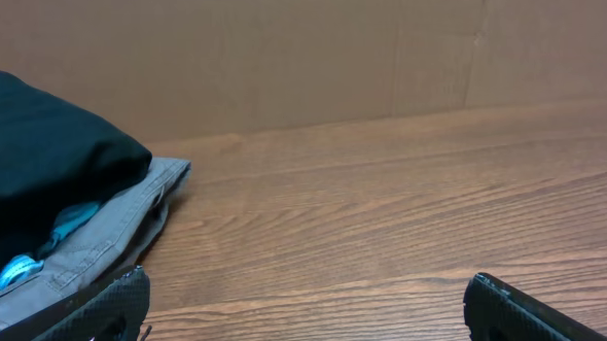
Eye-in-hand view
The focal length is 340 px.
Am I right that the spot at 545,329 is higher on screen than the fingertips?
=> No.
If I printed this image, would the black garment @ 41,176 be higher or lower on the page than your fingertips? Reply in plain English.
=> The black garment @ 41,176 is higher in the image.
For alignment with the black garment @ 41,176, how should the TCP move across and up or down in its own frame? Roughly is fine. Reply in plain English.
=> In gripper coordinates, pointing the fingers straight at the black garment @ 41,176 calls for a shift of 20 cm left and 4 cm down.
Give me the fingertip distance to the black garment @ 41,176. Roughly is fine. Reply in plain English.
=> The Euclidean distance from the gripper fingertips to the black garment @ 41,176 is 25 cm.
